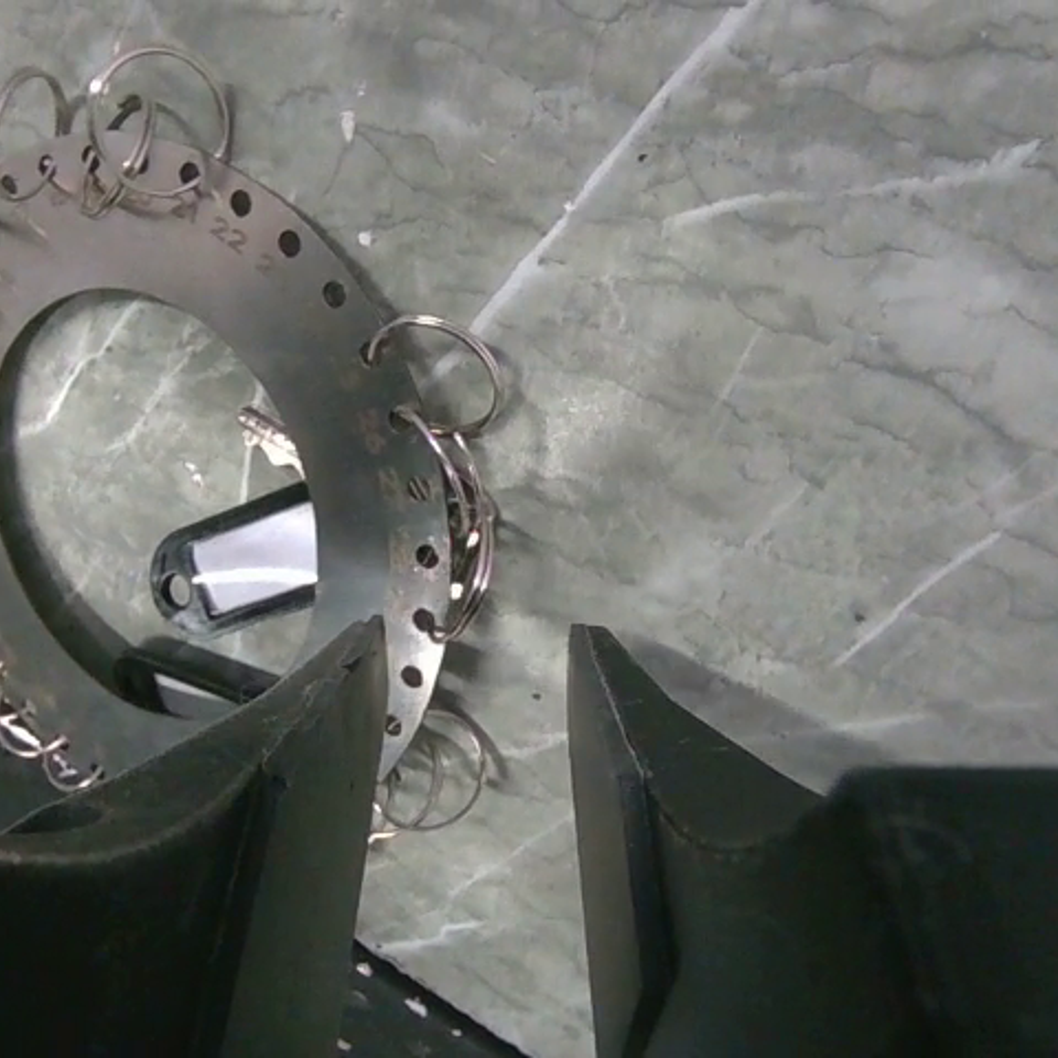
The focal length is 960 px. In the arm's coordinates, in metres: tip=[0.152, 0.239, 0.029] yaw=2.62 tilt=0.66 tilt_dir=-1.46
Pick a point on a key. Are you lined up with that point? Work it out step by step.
Key: at (236, 569)
Going straight down, the gripper lands at: (531, 596)
Gap right in the picture ≈ -0.055 m
Gap up in the picture ≈ -0.001 m
Picture right, in the arm's axes = (cos(yaw), sin(yaw)) = (cos(2.62), sin(2.62)) = (-0.867, 0.498)
Picture up, in the arm's axes = (-sin(yaw), cos(yaw)) = (-0.498, -0.867)
Move = gap right * picture right + gap up * picture up = -0.055 * (-0.867, 0.498) + (-0.001) * (-0.498, -0.867) = (0.048, -0.027) m
Target = tip + move = (0.152, 0.239) + (0.048, -0.027) = (0.200, 0.212) m
Distance to move = sqrt(0.048^2 + (-0.027)^2) = 0.055 m
Lined up (within 0.02 m)? 0.055 >= 0.02, so no
